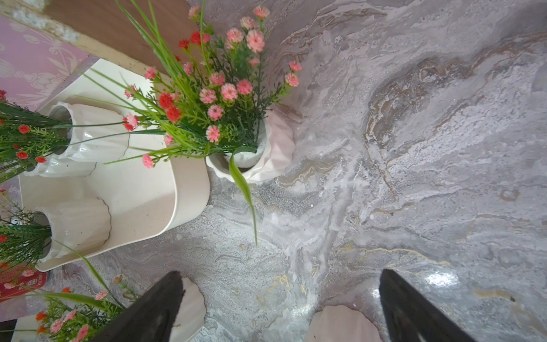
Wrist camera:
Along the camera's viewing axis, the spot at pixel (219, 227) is 13 inches out.
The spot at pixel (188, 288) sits 13 inches from the camera.
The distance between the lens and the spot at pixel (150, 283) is 15 inches.
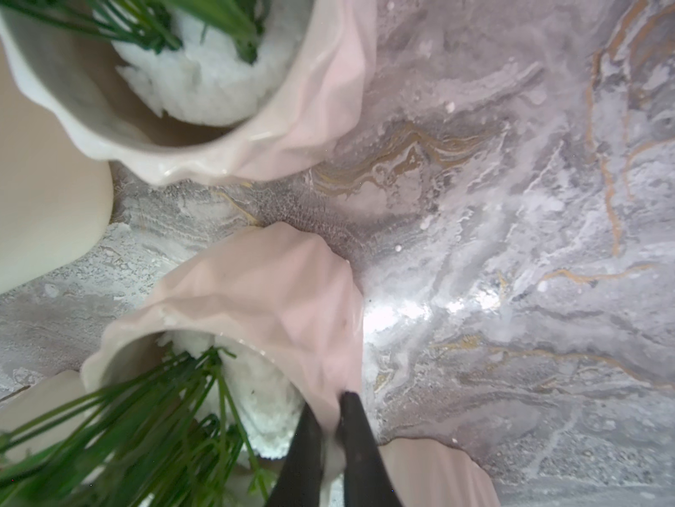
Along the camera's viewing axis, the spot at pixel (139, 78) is 3 inches out.
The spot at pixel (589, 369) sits 6 inches from the camera.
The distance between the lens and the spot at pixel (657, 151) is 5 inches.
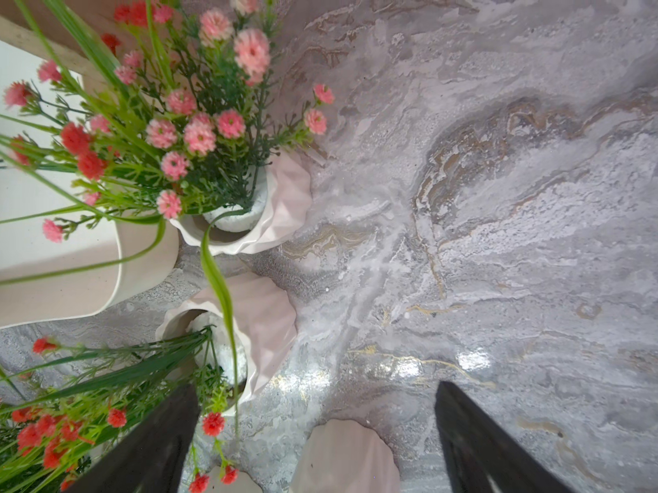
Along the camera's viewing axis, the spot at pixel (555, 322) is 9 inches out.
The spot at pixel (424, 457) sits 10 inches from the camera.
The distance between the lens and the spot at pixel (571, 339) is 9 inches.
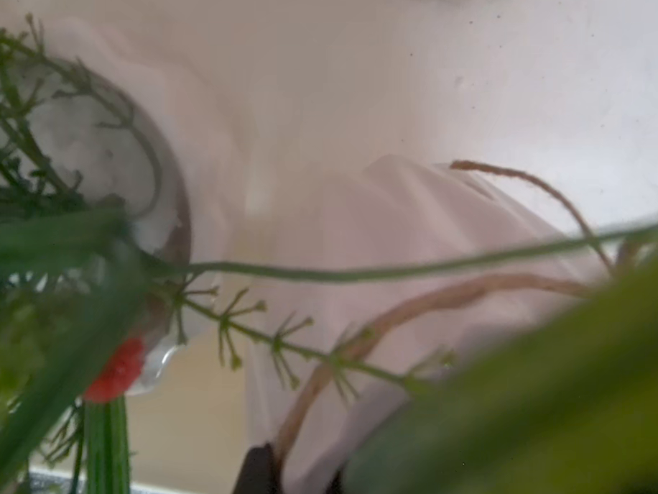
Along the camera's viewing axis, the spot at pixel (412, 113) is 8 inches out.
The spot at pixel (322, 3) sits 7 inches from the camera.
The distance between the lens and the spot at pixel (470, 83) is 8 inches.
